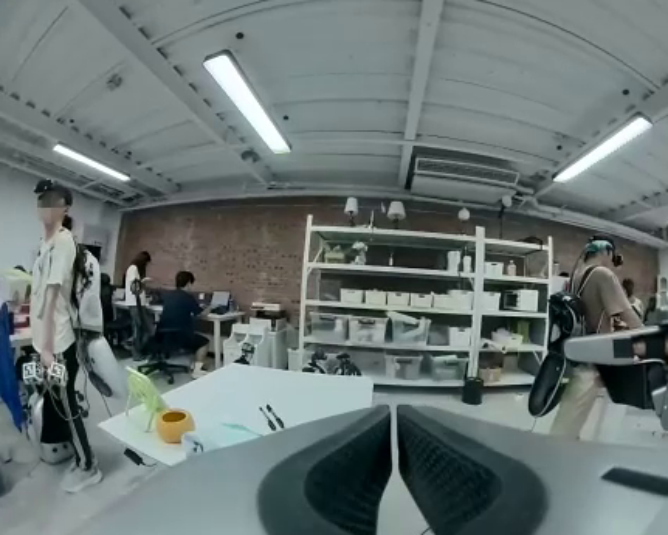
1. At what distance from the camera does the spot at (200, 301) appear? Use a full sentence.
The distance between the camera and the spot at (200, 301) comes out to 321 cm.
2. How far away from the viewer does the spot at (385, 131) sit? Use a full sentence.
The z-distance from the camera to the spot at (385, 131) is 220 cm.
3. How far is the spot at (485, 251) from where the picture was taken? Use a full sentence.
The spot at (485, 251) has a depth from the camera of 255 cm.
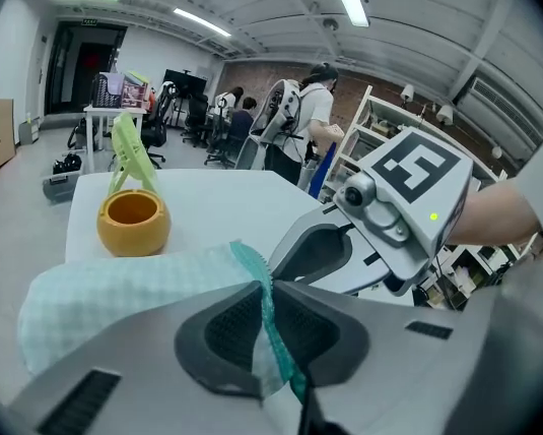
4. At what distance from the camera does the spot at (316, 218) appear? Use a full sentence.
The distance between the camera and the spot at (316, 218) comes out to 16 cm.
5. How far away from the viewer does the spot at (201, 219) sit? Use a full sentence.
The z-distance from the camera to the spot at (201, 219) is 27 cm.
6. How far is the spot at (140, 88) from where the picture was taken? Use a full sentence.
The spot at (140, 88) has a depth from the camera of 89 cm.
